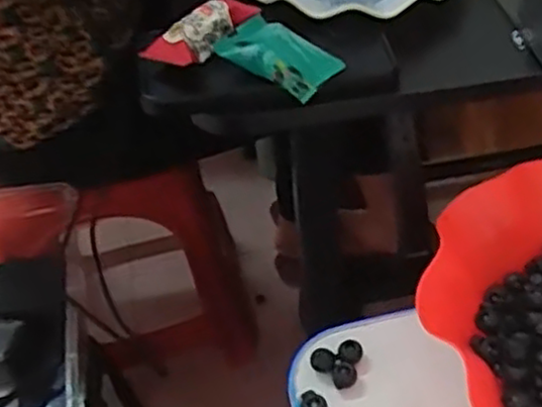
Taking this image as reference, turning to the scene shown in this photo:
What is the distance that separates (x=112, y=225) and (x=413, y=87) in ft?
3.37

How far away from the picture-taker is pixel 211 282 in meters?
1.14

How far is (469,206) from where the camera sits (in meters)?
0.46

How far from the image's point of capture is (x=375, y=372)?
448 millimetres

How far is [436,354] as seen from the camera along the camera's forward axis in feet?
1.45

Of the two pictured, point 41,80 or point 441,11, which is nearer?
point 441,11

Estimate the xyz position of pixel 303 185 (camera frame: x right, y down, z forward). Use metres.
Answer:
(0.058, -0.030, 1.225)

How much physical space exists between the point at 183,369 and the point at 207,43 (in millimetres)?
772

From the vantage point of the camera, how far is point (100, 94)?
0.79 m

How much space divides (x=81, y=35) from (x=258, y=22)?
1.120 feet

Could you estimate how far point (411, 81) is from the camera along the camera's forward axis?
18.84 inches

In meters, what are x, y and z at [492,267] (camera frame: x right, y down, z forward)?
(0.146, 0.042, 0.463)

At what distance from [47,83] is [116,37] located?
0.292ft

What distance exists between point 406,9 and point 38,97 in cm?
42.3

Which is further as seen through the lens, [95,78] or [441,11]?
[95,78]

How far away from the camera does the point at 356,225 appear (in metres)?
1.28

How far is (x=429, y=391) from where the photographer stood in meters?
0.43

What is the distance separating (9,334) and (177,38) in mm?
484

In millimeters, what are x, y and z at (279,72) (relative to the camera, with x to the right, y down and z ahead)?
(7, -80, 457)

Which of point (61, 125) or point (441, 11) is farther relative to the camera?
point (61, 125)

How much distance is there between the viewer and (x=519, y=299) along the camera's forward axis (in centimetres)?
44.3
